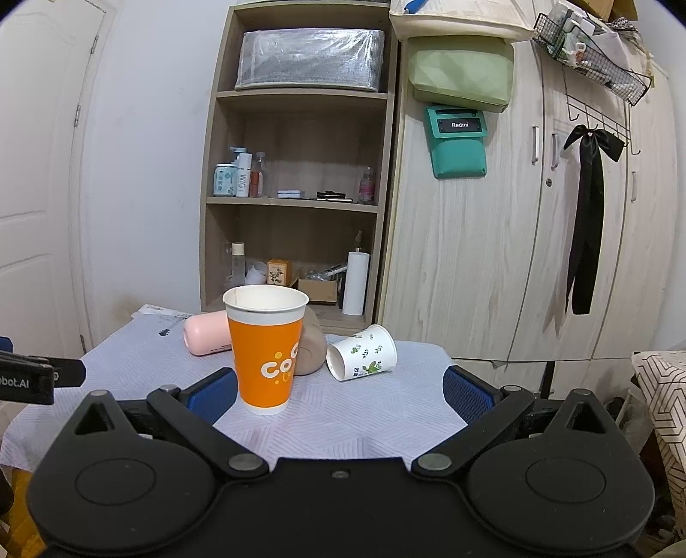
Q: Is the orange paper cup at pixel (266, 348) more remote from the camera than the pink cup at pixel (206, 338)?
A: No
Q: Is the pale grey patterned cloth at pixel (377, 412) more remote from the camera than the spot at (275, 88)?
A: No
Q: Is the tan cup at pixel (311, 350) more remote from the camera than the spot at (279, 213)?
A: No
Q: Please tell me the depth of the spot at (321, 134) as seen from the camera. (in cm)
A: About 97.3 centimetres
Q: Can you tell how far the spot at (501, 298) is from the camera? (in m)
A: About 0.760 metres
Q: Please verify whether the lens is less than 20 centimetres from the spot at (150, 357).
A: No
